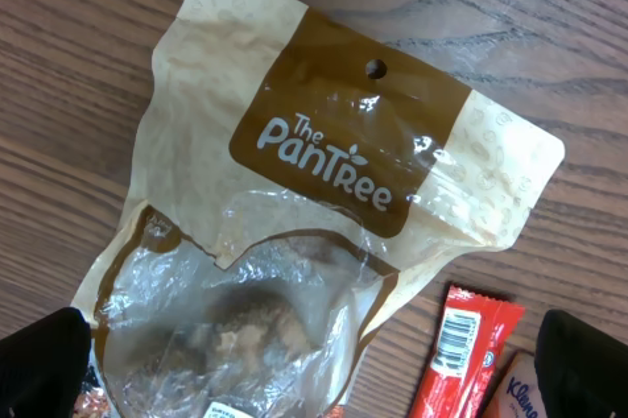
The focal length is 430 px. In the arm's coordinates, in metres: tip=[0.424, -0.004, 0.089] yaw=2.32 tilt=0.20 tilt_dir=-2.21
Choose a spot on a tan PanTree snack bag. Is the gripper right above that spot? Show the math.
Tan PanTree snack bag: at (334, 172)
Where the gripper would land: (311, 226)
Offset right in the picture ≈ 0.008 m
Offset up in the picture ≈ 0.020 m
Picture right, in the arm's axes = (cos(yaw), sin(yaw)) = (cos(2.32), sin(2.32)) = (-0.681, 0.732)
Picture up, in the arm's axes = (-sin(yaw), cos(yaw)) = (-0.732, -0.681)
Move = offset right × picture right + offset up × picture up = 0.008 × (-0.681, 0.732) + 0.020 × (-0.732, -0.681) = (-0.020, -0.008) m
Goal = tip + move = (0.424, -0.004) + (-0.020, -0.008) = (0.404, -0.012) m
Length of the move = √((-0.020)² + (-0.008)²) = 0.022 m
Lined up (within 0.02 m)? 0.022 ≥ 0.02, so no
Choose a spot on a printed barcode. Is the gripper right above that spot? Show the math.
Printed barcode: at (459, 325)
Where the gripper would land: (311, 226)
Offset right in the picture ≈ 0.066 m
Offset up in the picture ≈ -0.053 m
Picture right, in the arm's axes = (cos(yaw), sin(yaw)) = (cos(2.32), sin(2.32)) = (-0.681, 0.732)
Picture up, in the arm's axes = (-sin(yaw), cos(yaw)) = (-0.732, -0.681)
Move = offset right × picture right + offset up × picture up = 0.066 × (-0.681, 0.732) + (-0.053) × (-0.732, -0.681) = (-0.006, 0.084) m
Goal = tip + move = (0.424, -0.004) + (-0.006, 0.084) = (0.418, 0.080) m
Length of the move = √((-0.006)² + 0.084²) = 0.084 m
Lined up (within 0.02 m)? 0.084 ≥ 0.02, so no
